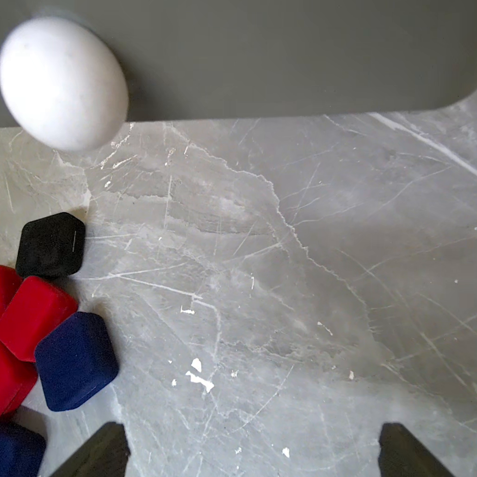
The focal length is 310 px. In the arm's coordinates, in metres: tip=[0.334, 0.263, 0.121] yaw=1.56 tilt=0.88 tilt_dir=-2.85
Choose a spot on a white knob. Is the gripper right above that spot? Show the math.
White knob: at (62, 81)
Going straight down, the gripper lands at: (309, 415)
Gap right in the image ≈ -0.024 m
Gap up in the image ≈ 0.075 m
Image right, in the arm's axes = (cos(yaw), sin(yaw)) = (cos(1.56), sin(1.56)) = (0.011, 1.000)
Image up, in the arm's axes = (-sin(yaw), cos(yaw)) = (-1.000, 0.011)
Move = gap right · image right + gap up · image up = -0.024 · (0.011, 1.000) + 0.075 · (-1.000, 0.011) = (-0.075, -0.023) m
Goal = tip + move = (0.334, 0.263) + (-0.075, -0.023) = (0.259, 0.240) m
Distance to move = √((-0.075)² + (-0.023)²) = 0.078 m
Lined up (within 0.02 m)? 0.078 ≥ 0.02, so no
